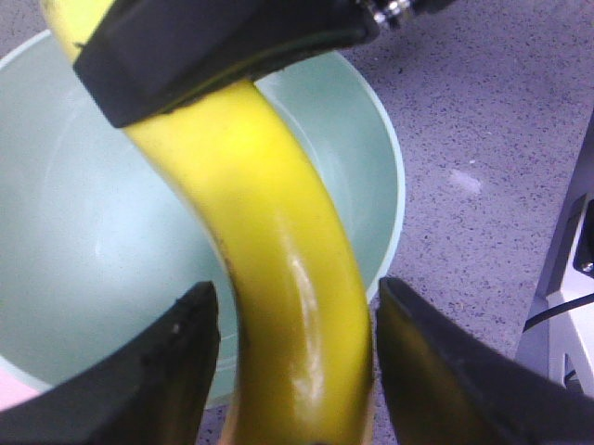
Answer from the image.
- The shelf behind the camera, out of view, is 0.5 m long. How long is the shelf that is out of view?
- 0.5 m.
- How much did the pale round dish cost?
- The photo can't tell that.
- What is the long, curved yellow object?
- A banana.
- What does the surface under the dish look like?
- Purplish-grey with dark speckles.
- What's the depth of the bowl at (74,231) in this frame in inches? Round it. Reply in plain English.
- It's roughly 9 inches from the lens.
